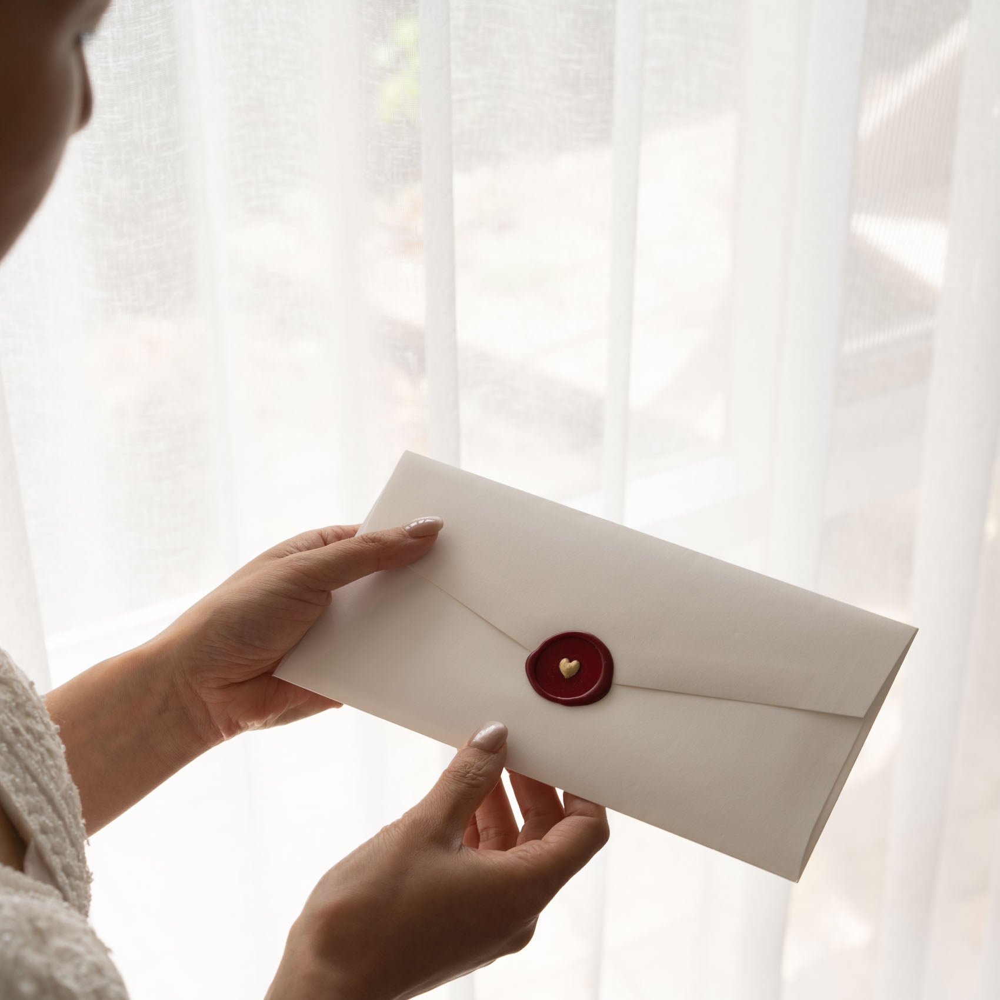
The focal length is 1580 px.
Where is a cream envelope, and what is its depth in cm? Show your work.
Location: (677, 647)
Opposite edges: (337, 592), (862, 742)
Apparent size = sqrt((862 - 337)^2 + (742 - 592)^2) = 546 px
Actual size ≈ 20.2 cm
Depth = focal length * actual size / apparent size = 1580 * 20.2 / 546 = 58.5 cm
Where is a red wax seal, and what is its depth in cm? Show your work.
Location: (571, 668)
Opposite edges: (524, 667), (613, 669)
Apparent size = sqrt((613 - 524)^2 + (669 - 667)^2) = 89 px
Actual size ≈ 3.3 cm
Depth = focal length * actual size / apparent size = 1580 * 3.3 / 89 = 58.6 cm
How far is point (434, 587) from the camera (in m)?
0.601
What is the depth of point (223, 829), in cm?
71.4
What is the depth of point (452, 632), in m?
0.593
